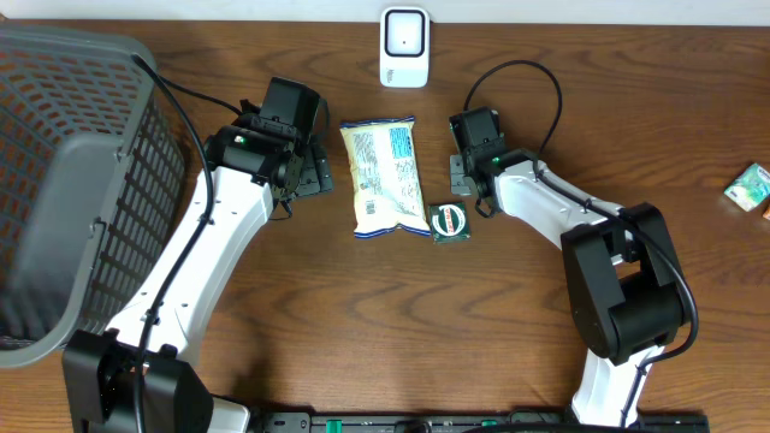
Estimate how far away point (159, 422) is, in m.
0.415
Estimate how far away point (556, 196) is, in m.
0.585
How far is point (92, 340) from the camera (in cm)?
41.0
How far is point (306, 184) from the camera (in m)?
0.712
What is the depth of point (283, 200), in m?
0.708
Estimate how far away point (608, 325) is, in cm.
49.3
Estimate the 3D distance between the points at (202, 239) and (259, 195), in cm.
6.7
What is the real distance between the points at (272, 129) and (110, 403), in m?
0.301
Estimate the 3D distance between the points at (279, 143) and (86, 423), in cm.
29.0
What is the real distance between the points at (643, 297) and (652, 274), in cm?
3.1
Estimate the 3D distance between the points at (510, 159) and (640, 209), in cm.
21.1
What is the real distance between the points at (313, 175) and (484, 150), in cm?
23.3
